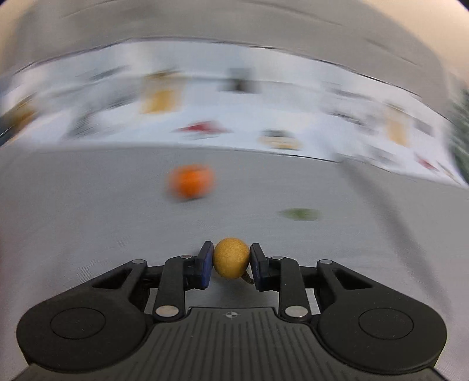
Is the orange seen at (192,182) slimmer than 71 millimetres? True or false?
True
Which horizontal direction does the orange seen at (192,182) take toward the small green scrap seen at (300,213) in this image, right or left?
Right
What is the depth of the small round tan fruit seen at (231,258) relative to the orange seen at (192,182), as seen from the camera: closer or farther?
Closer
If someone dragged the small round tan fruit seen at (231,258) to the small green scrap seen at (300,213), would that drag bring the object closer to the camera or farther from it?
Farther
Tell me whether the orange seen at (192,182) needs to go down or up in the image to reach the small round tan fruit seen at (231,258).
Down
